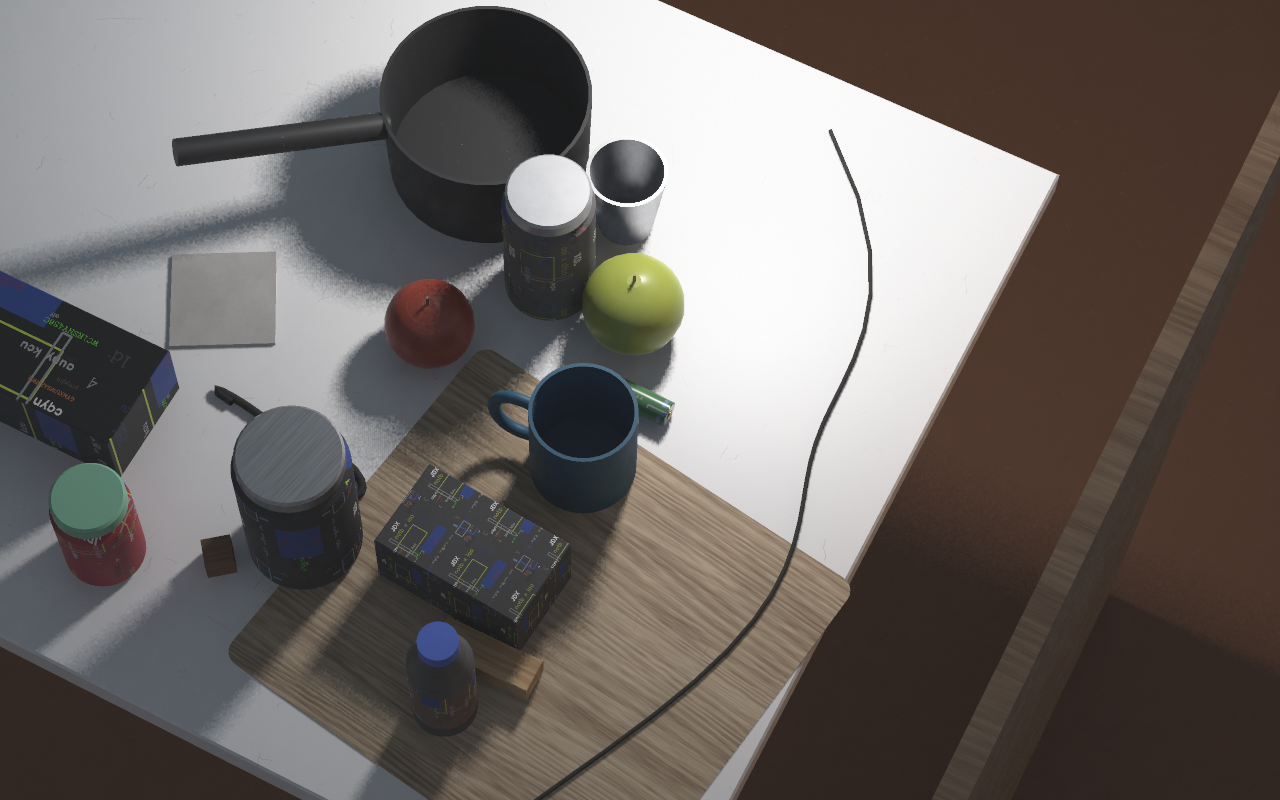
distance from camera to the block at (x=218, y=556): 2.2 metres
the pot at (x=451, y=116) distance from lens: 2.4 metres
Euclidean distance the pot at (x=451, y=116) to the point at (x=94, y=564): 0.5 metres
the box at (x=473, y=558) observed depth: 2.2 metres
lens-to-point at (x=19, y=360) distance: 2.2 metres
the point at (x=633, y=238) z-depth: 2.4 metres
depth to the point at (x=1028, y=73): 3.3 metres
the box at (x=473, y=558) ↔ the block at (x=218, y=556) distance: 0.2 metres
